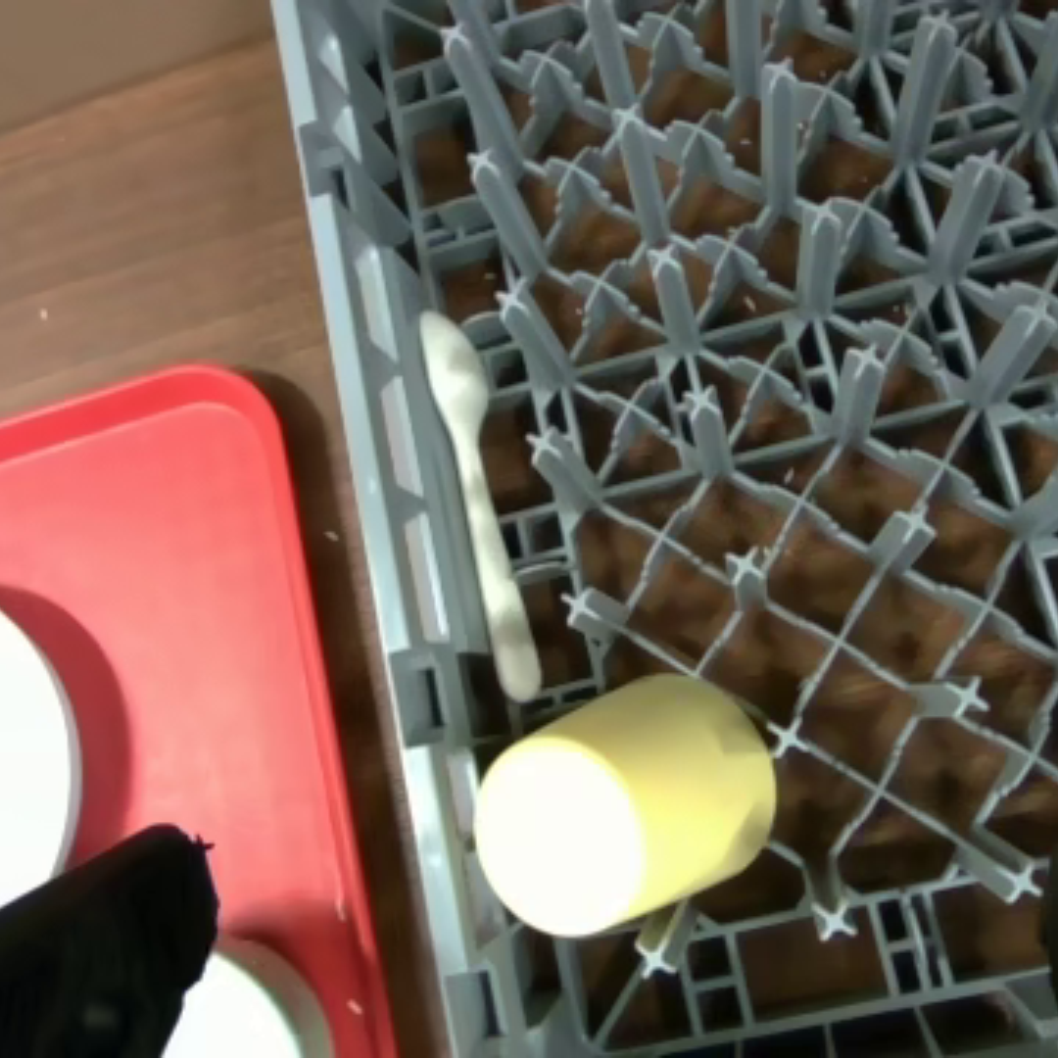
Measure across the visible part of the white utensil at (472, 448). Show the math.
Physical size ≈ 15.3 cm
Opposite edges: (441, 315), (531, 695)
Size in pixels = sqrt((531 - 441)^2 + (695 - 315)^2) = 391 px
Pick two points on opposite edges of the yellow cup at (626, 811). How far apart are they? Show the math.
Physical size ≈ 6.1 cm
Opposite edges: (577, 713), (670, 899)
Size in pixels = sqrt((670 - 577)^2 + (899 - 713)^2) = 208 px
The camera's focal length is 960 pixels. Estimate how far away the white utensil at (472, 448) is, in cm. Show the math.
Distance from the camera = focal length * physical size / size in pixels = 960 * 15.3 / 391 = 37.6 cm
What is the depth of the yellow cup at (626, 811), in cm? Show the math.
Distance from the camera = focal length * physical size / size in pixels = 960 * 6.1 / 208 = 28.2 cm
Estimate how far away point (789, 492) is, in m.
0.378
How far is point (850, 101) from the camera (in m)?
0.400
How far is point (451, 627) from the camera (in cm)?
33.0
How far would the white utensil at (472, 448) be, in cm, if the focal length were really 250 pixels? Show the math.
Distance from the camera = focal length * physical size / size in pixels = 250 * 15.3 / 391 = 9.8 cm
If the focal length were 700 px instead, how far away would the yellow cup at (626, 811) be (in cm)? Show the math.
Distance from the camera = focal length * physical size / size in pixels = 700 * 6.1 / 208 = 20.5 cm
